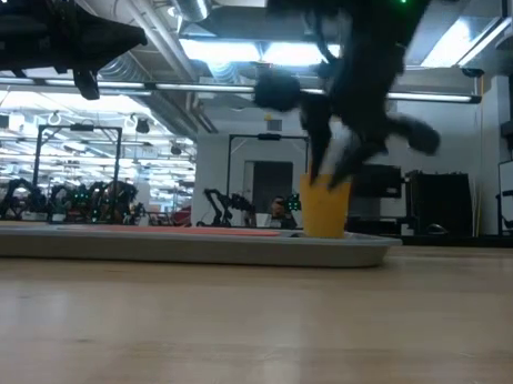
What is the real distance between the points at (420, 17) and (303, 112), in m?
0.126
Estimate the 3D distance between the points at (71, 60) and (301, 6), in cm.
29.3
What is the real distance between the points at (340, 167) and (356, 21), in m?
0.139
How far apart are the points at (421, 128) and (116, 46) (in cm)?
36.2
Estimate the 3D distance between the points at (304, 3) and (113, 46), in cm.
25.5
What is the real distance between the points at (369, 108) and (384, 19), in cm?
7.2
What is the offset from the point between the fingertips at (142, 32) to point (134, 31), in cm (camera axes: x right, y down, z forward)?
-0.5, 0.3, -1.0
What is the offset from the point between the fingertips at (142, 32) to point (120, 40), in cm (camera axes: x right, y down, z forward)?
-1.7, 1.7, -2.0
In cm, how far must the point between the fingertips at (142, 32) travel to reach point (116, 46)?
3.5
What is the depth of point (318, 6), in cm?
29.4
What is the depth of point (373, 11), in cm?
29.3
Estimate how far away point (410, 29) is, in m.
0.300
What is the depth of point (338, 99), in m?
0.319
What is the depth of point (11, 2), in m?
0.384
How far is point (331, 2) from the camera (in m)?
0.289
